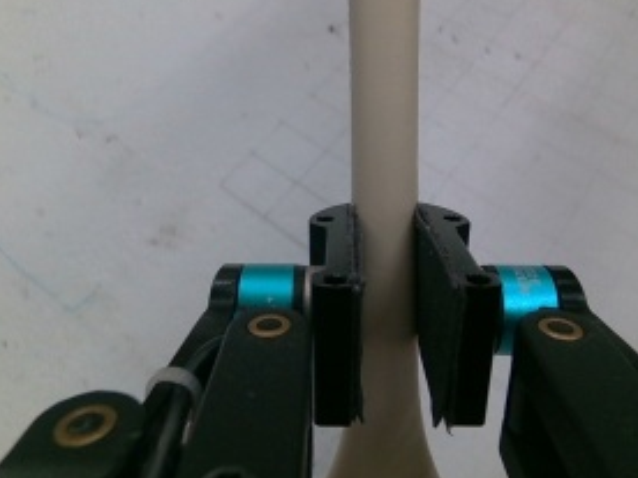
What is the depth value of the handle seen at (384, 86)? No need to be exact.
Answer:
Around 9 centimetres.
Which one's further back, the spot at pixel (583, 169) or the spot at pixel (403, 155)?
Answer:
The spot at pixel (583, 169) is the farther one.
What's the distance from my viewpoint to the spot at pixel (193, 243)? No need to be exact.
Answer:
It's about 19 centimetres away.
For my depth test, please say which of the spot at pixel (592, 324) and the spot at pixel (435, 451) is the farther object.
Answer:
I'd go with the spot at pixel (435, 451).
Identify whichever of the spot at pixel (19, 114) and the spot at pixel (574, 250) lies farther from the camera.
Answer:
I'd go with the spot at pixel (19, 114).
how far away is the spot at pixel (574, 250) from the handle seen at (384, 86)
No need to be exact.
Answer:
About 13 centimetres, straight-line.
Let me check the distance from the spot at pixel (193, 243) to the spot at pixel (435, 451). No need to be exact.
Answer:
roughly 11 centimetres
